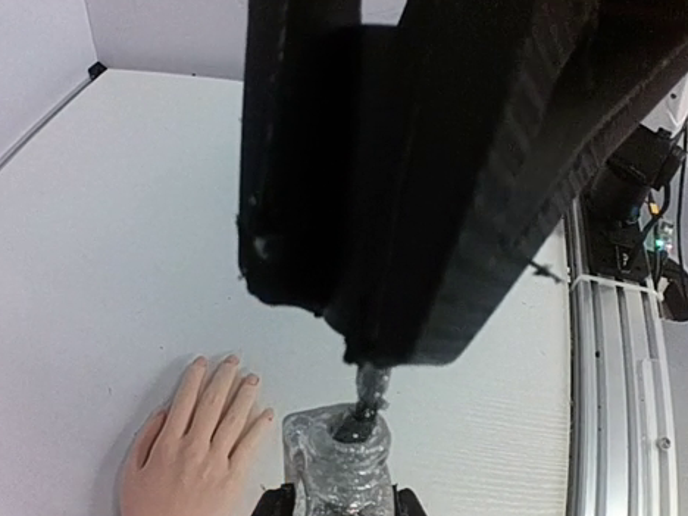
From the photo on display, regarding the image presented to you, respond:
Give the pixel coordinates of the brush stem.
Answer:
(369,402)

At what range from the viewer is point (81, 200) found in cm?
51.8

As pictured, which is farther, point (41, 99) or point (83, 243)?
point (41, 99)

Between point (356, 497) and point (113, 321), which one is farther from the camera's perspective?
point (113, 321)

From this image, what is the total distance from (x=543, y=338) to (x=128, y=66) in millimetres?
754

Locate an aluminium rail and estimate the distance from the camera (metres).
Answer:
(606,424), 0.356 metres

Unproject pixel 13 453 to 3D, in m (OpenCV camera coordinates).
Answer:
(-0.267, 0.159, 0.324)

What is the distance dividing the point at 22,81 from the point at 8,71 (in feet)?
0.120

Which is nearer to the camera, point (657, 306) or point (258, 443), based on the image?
point (258, 443)

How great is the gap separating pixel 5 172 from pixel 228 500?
0.523 meters

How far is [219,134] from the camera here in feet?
1.980

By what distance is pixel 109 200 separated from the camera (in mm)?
519

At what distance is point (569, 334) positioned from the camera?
42.7 centimetres

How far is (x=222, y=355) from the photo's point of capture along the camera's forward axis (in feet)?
1.318

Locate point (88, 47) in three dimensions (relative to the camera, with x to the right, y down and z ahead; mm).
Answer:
(-433, -356, 725)

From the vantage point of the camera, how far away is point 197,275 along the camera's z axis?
17.90 inches

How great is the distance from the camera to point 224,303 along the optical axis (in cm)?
43.6

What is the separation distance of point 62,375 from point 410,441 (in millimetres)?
295

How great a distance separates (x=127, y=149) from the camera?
58.2 cm
